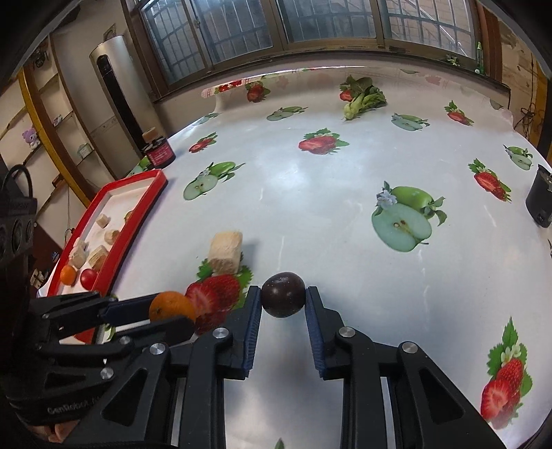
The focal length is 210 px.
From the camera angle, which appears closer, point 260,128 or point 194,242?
point 194,242

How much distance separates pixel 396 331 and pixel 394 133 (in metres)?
0.30

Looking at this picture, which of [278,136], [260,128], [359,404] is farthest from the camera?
[260,128]

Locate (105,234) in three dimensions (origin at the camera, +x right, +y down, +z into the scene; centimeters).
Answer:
(-26.5, -0.5, 23.9)

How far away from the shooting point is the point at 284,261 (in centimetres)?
17.8

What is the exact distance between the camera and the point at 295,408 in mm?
104

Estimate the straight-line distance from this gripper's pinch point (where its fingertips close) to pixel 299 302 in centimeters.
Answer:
1.7

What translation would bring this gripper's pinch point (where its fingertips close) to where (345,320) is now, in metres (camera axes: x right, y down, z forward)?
(0.044, 0.021, 0.007)

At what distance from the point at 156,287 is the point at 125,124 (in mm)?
1991

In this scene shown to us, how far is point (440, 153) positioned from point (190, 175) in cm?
39.6

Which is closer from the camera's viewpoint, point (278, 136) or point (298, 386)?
point (298, 386)

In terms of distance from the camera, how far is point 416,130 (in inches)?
10.96

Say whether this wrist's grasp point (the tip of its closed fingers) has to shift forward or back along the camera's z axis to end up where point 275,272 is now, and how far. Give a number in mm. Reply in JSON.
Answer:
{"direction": "forward", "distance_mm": 44}

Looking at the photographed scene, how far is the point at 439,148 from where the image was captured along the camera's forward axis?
9.29 inches

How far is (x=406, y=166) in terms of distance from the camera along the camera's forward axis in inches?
8.74

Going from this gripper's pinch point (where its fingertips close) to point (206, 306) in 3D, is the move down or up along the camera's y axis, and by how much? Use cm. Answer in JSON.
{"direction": "down", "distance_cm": 2.2}

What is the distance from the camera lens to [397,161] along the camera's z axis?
0.761ft

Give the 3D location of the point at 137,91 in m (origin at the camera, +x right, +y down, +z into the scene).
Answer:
(-1.275, -1.287, 1.206)

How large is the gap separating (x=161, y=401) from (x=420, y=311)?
0.16 metres

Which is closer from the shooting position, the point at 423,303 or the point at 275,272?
the point at 423,303

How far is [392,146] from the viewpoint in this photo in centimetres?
25.5

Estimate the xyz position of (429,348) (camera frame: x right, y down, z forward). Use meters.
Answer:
(0.102, 0.076, 0.105)

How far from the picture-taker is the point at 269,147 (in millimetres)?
315

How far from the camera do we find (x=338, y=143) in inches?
11.12

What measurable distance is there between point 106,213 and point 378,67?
2.184 ft

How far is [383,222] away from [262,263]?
0.12 meters

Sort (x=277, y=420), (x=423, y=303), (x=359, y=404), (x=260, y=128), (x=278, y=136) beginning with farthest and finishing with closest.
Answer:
(x=260, y=128) → (x=278, y=136) → (x=423, y=303) → (x=277, y=420) → (x=359, y=404)
